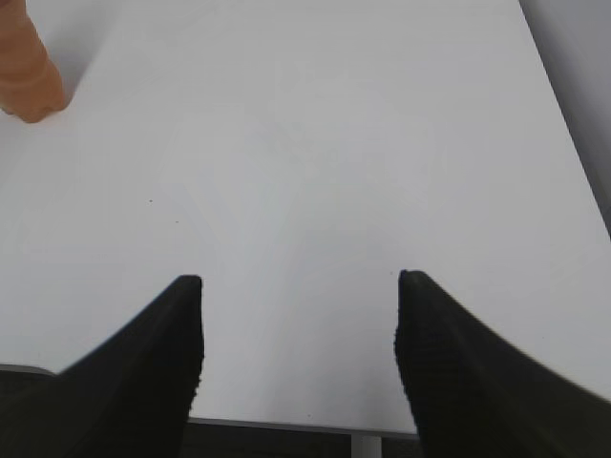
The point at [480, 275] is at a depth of 37.2 cm.
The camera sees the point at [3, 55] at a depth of 39.4 cm.
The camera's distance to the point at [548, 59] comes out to 57.8 cm.
